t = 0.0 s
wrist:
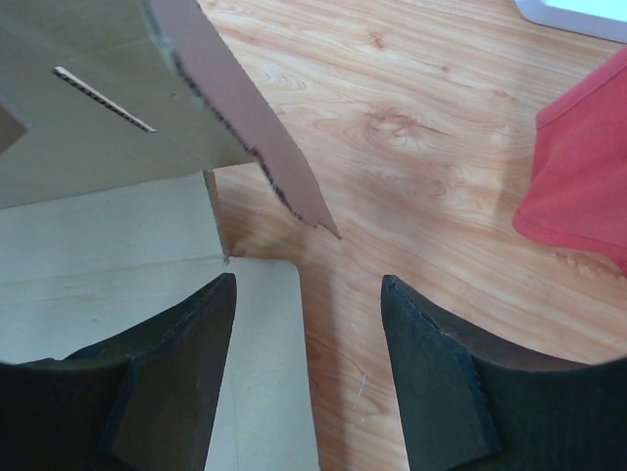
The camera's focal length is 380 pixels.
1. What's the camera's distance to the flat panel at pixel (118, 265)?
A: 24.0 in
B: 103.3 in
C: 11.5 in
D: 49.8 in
C
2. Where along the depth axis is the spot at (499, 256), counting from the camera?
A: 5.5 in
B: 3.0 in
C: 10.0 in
C
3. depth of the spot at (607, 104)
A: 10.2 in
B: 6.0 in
B
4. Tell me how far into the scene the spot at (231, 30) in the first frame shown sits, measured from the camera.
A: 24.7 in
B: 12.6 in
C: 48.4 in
B
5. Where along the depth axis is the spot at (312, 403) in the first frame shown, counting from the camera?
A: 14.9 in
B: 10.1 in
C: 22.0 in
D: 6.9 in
B
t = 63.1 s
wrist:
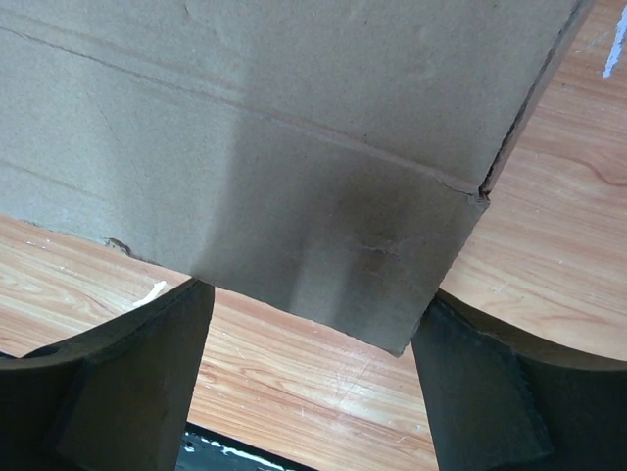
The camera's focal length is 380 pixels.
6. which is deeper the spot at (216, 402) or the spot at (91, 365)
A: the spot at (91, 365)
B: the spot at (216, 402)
B
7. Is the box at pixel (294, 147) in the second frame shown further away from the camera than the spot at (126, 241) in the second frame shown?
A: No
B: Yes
A
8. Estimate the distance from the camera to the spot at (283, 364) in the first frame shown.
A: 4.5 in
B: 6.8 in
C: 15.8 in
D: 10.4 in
D
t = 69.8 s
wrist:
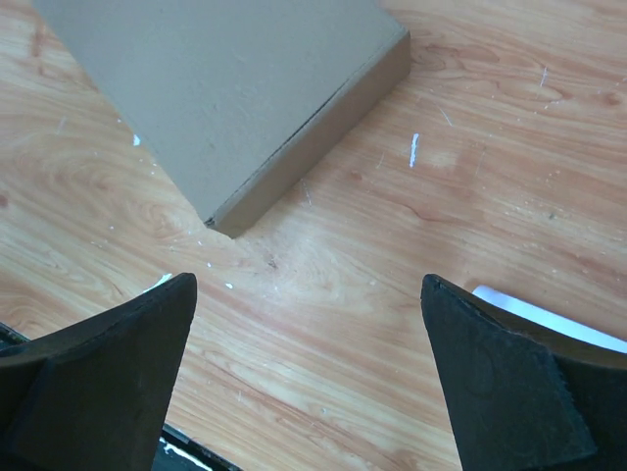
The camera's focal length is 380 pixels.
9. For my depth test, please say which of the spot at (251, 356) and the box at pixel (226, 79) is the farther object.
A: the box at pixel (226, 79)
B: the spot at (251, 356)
B
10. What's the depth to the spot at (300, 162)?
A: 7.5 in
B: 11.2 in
B
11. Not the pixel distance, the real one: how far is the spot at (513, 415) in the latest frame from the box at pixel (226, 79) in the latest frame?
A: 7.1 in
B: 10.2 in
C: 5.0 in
B
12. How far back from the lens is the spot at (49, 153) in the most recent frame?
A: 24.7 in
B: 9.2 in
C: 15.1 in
C
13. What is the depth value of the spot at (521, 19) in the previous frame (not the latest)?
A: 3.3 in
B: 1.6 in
A
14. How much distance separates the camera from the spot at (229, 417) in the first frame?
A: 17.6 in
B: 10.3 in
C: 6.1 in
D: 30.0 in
B
